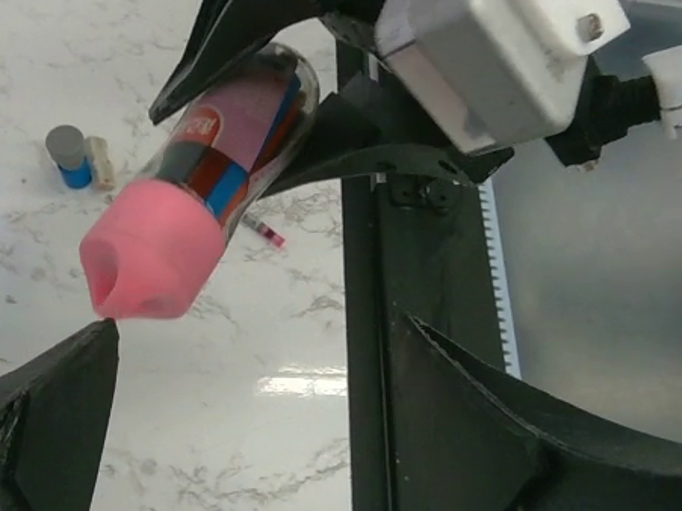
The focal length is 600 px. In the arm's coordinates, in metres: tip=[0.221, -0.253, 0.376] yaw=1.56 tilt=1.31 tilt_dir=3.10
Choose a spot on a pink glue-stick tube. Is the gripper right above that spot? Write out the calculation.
Pink glue-stick tube: at (153, 248)
Spot straight below the gripper: (208, 468)
Offset right in the image ≈ -0.028 m
Offset up in the image ≈ 0.034 m
Image right, in the arm's axes = (cos(yaw), sin(yaw)) = (cos(1.56), sin(1.56)) = (0.011, 1.000)
Image up, in the arm's axes = (-sin(yaw), cos(yaw)) = (-1.000, 0.011)
Move = offset right × image right + offset up × image up = -0.028 × (0.011, 1.000) + 0.034 × (-1.000, 0.011) = (-0.034, -0.028) m
Target = tip + move = (0.221, -0.253) + (-0.034, -0.028) = (0.187, -0.281) m
Length of the move = √((-0.034)² + (-0.028)²) = 0.044 m
Lined up (within 0.02 m)? 0.044 ≥ 0.02, so no
